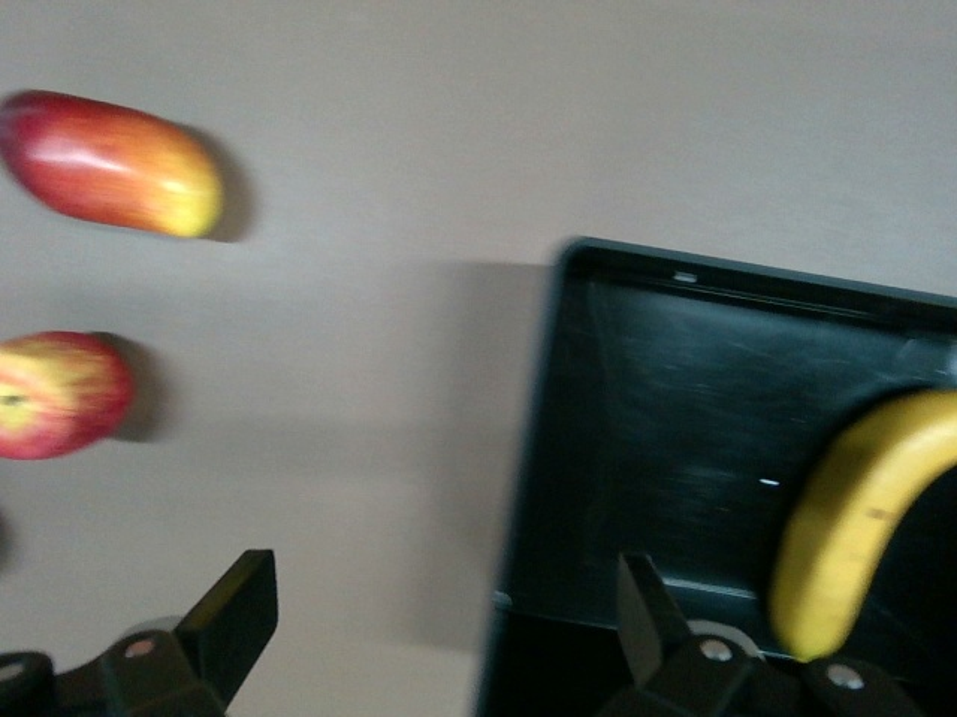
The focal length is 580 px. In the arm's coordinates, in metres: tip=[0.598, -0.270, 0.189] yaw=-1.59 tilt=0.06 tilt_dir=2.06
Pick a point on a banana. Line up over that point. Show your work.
Banana: pixel (882, 462)
Going straight down, the gripper lands at: (484, 428)
Error right in the picture: about 0.215 m
Error up in the picture: about -0.010 m
Picture right, in the arm's axes = (cos(yaw), sin(yaw)) = (cos(-1.59), sin(-1.59)) = (-0.019, -1.000)
Picture up, in the arm's axes = (-sin(yaw), cos(yaw)) = (1.000, -0.019)
Move = error right * picture right + error up * picture up = 0.215 * (-0.019, -1.000) + (-0.010) * (1.000, -0.019) = (-0.014, -0.215) m
New position = tip + move = (0.598, -0.270) + (-0.014, -0.215) = (0.584, -0.485) m
Distance to move = sqrt((-0.014)^2 + (-0.215)^2) = 0.215 m
Lined up before moving (within 0.02 m)? 0.215 >= 0.02, so no
